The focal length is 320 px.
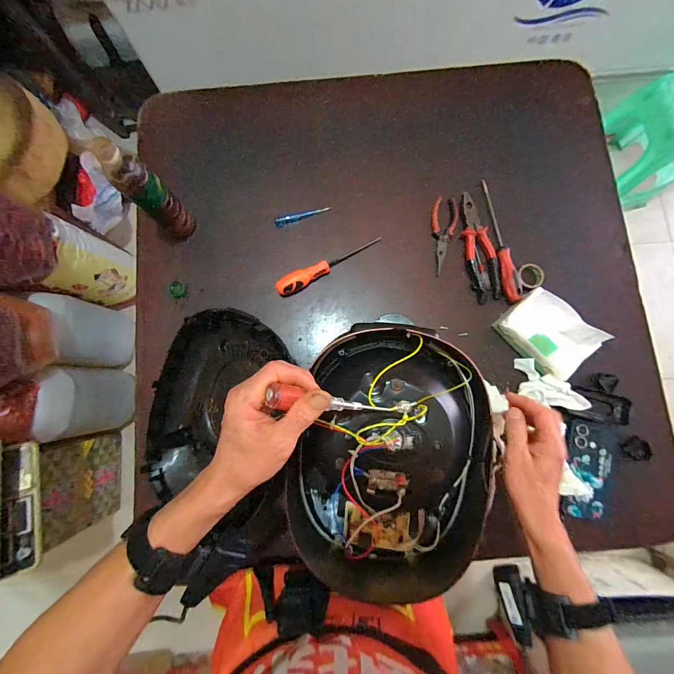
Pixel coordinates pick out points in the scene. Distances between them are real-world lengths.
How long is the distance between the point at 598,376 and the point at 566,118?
52.9 cm

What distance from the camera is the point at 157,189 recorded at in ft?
1.698

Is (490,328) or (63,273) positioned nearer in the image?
(490,328)

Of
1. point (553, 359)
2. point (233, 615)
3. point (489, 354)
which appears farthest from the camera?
point (489, 354)

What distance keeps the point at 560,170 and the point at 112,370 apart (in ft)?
5.035

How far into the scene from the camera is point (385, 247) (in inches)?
24.90

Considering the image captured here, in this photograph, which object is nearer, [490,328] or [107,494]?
[490,328]

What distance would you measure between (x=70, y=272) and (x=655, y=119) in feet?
6.651

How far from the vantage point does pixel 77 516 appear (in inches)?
42.44

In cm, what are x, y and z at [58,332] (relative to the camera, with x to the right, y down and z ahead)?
(-87.6, -1.5, 100.1)

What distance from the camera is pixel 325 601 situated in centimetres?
40.1

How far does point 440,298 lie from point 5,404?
45.08 inches

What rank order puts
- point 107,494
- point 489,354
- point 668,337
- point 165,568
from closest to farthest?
point 165,568 → point 489,354 → point 107,494 → point 668,337

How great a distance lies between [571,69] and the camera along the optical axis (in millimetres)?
685

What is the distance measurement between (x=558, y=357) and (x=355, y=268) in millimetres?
387

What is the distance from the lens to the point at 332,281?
24.45 inches

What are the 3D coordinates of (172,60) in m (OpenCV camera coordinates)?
(-0.527, -0.886, 1.019)

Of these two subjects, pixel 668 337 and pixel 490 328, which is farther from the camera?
pixel 668 337

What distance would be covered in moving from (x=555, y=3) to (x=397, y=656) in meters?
1.515

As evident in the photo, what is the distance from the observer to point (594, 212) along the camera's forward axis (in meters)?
0.640

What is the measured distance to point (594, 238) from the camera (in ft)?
2.122

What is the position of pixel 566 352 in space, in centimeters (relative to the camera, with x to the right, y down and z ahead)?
(38.2, 2.5, 53.0)

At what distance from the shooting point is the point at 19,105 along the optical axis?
1.062 m
